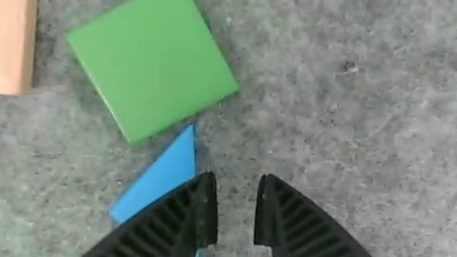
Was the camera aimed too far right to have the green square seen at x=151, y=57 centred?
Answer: Yes.
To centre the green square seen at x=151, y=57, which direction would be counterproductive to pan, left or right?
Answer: Right.
